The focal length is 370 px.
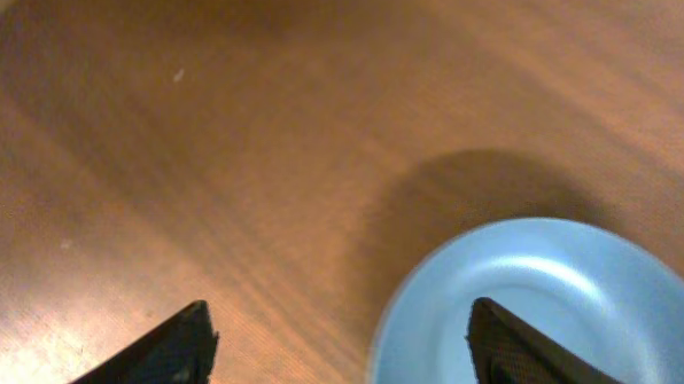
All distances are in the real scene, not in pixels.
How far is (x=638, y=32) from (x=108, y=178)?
440mm

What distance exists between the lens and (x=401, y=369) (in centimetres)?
23.6

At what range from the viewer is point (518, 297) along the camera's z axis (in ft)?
0.842

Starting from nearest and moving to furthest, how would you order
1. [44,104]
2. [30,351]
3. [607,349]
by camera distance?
[607,349]
[30,351]
[44,104]

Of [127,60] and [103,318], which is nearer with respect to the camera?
[103,318]

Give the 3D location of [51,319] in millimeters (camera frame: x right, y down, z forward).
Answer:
(-213, 93, 274)

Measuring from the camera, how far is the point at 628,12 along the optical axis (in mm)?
298

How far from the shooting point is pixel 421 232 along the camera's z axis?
10.72 inches

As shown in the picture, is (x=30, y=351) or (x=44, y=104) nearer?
(x=30, y=351)

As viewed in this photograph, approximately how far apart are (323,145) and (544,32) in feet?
0.665

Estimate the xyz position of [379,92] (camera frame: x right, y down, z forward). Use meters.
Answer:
(0.030, -0.079, 0.295)

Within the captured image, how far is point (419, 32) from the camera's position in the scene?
303 millimetres

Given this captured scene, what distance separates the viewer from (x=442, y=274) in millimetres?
247

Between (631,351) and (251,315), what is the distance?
0.254 meters

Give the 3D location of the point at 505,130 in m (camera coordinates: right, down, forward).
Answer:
(0.126, -0.048, 0.284)

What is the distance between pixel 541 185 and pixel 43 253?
14.95 inches

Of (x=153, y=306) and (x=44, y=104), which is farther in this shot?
(x=44, y=104)

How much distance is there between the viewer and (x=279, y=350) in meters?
0.262

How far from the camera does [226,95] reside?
30.1 centimetres

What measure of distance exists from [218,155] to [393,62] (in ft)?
0.516

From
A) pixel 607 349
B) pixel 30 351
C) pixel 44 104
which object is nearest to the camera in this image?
pixel 607 349

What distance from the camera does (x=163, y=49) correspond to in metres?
0.311

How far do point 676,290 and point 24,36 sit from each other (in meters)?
0.522
